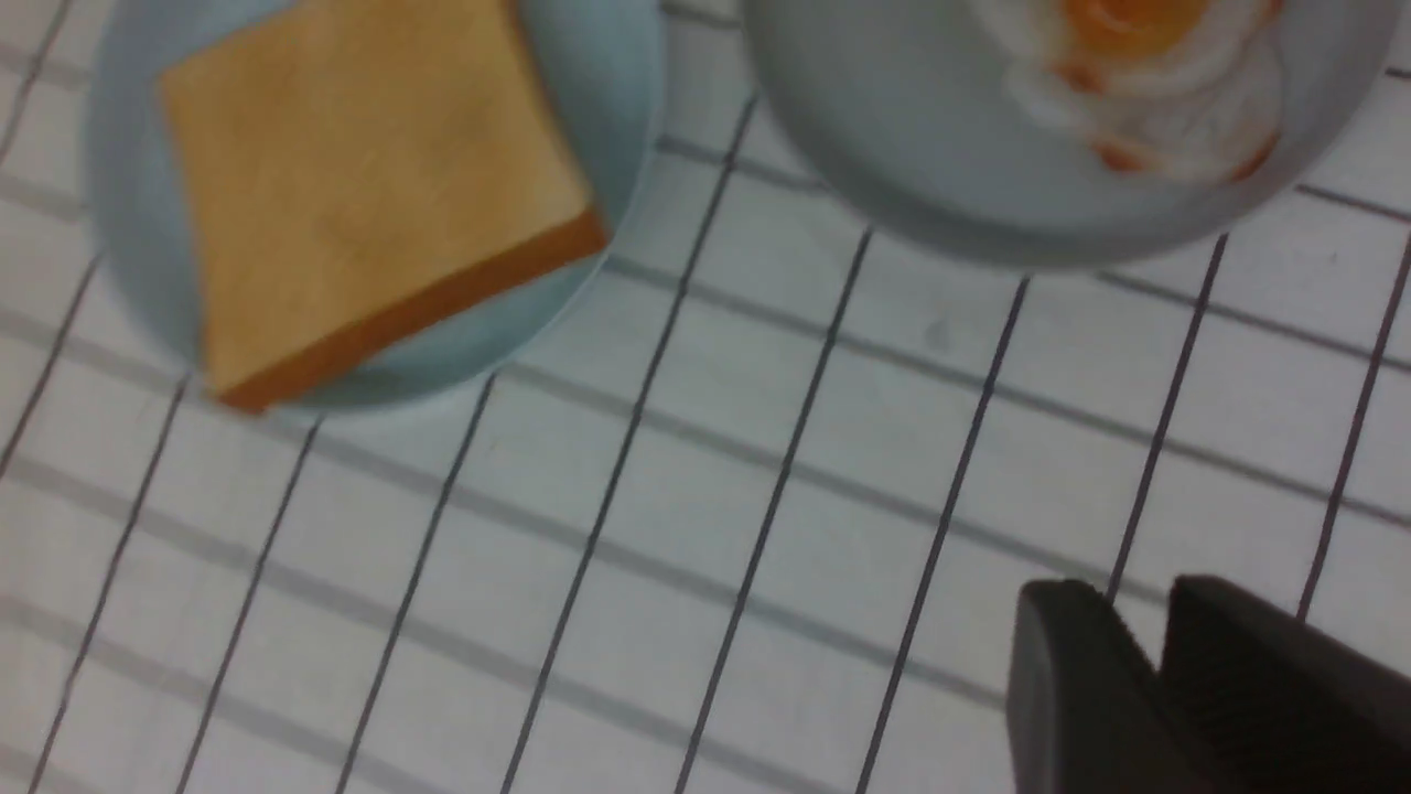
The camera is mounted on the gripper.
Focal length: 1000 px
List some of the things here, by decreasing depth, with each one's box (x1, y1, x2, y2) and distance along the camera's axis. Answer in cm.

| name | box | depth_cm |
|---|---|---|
| light blue plate | [84, 0, 665, 410] | 31.5 |
| gray plate | [743, 0, 1402, 270] | 30.7 |
| bread slice | [159, 0, 607, 412] | 29.0 |
| fried egg | [1005, 34, 1284, 184] | 28.6 |

